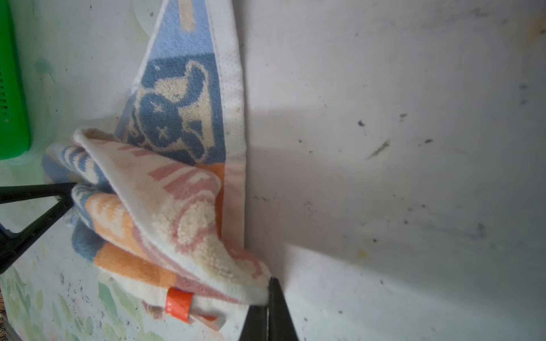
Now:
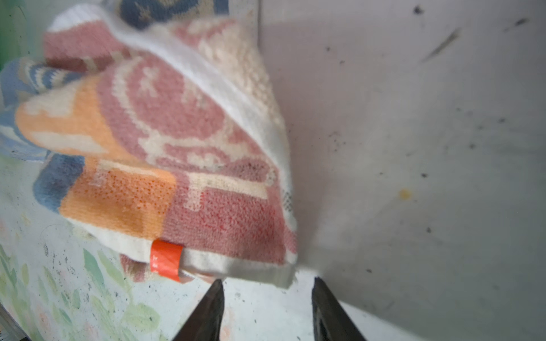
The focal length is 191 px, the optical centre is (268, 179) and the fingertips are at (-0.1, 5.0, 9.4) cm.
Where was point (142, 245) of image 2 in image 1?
[158, 292]
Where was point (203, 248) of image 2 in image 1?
[209, 295]
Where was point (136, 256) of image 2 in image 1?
[152, 301]
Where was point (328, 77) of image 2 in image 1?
[301, 161]
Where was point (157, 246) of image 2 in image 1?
[172, 294]
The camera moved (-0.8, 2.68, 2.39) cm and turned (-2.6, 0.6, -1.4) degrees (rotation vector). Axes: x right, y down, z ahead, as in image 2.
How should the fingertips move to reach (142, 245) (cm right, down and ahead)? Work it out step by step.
Match in image 1: (158, 292)
Lens distortion: small, but non-square pixels can throw off triangulation
Depth by eye ≈ 9.7 cm
Right of the camera ≈ -6.4 cm
Down from the camera ≈ 3.1 cm
Offset = (right, down, depth) − fingertips = (-6.4, 3.1, 9.7) − (-0.1, 5.0, 9.4) = (-6.3, -1.9, 0.3) cm
Would closing now pinch that exact spot? no
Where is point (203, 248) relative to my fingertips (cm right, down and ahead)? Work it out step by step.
Match in image 1: (209, 295)
Lens distortion: small, but non-square pixels can throw off triangulation
Depth by eye ≈ 9.2 cm
Right of the camera ≈ -3.1 cm
Down from the camera ≈ 3.1 cm
Offset = (right, down, depth) − fingertips = (-3.1, 3.1, 9.2) − (-0.1, 5.0, 9.4) = (-3.0, -1.9, -0.2) cm
Would closing now pinch that exact spot? no
